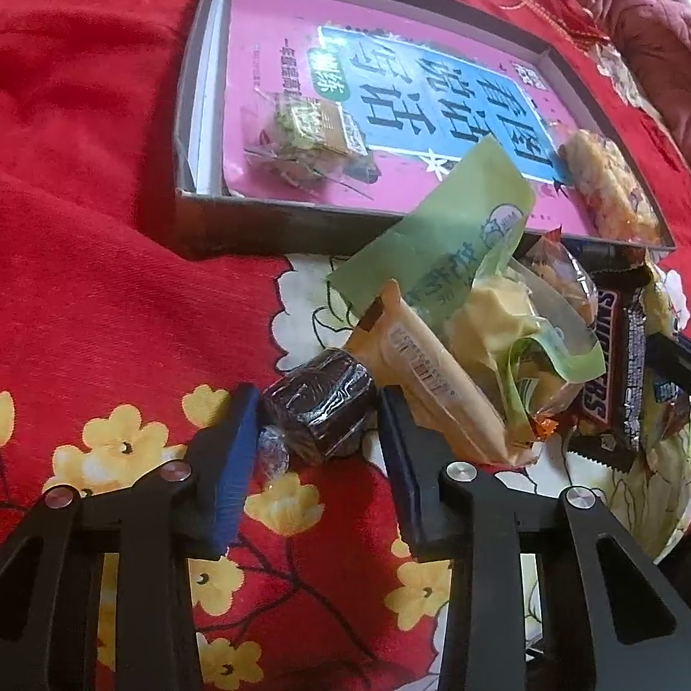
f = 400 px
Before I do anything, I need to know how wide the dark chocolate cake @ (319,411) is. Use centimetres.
3.2 cm
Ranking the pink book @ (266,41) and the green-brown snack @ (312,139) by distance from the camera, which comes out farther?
the pink book
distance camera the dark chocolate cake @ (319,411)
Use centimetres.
10.7 cm
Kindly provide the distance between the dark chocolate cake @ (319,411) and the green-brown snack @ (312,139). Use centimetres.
9.0 cm
